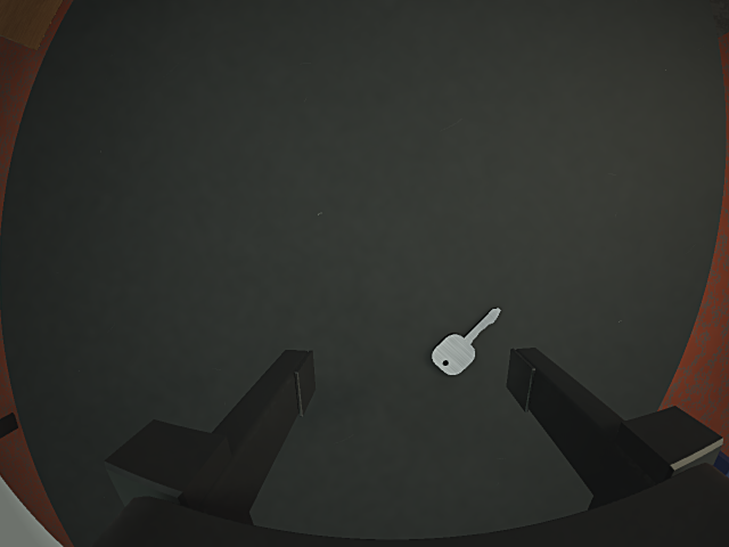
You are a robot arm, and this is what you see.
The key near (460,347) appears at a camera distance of 0.189 m.
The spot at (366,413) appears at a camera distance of 0.205 m.
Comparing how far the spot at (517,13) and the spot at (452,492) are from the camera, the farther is the spot at (452,492).
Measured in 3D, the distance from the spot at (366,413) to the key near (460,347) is 0.078 m.
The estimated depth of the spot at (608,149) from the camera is 0.165 m.
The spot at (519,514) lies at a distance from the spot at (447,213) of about 0.264 m.
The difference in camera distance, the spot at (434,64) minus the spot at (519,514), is -0.032 m.
